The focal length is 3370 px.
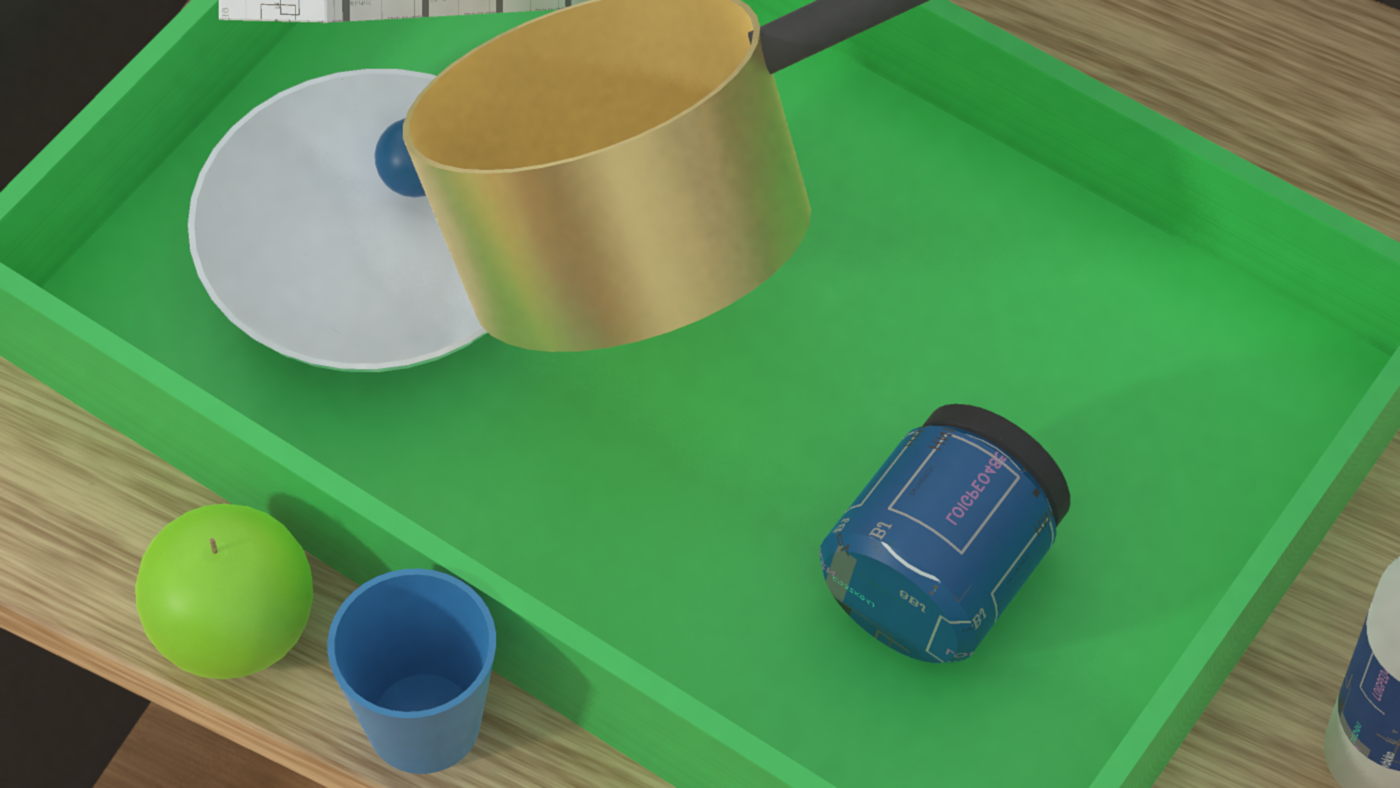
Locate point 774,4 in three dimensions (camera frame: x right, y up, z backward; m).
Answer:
(0.039, 0.202, -1.749)

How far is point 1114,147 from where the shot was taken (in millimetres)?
1660

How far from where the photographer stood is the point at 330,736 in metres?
1.540

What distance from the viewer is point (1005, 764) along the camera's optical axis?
5.019 feet

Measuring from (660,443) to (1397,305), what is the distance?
360 millimetres

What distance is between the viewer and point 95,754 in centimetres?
228.9

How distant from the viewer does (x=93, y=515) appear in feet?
5.253

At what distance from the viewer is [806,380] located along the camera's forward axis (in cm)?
163.9

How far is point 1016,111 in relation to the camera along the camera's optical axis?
1.688 m

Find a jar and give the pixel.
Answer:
(946,533)

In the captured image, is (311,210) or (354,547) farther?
(311,210)

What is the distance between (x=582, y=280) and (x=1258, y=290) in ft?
1.227

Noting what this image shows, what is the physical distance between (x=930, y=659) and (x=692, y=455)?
162mm

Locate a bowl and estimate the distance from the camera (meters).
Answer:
(327, 232), 1.680 meters

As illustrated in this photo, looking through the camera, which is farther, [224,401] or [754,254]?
[224,401]

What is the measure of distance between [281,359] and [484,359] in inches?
3.90

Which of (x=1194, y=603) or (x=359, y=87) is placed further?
(x=359, y=87)

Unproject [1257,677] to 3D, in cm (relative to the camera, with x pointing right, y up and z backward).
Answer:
(25.8, -13.1, -155.7)

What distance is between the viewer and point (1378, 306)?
1624 mm
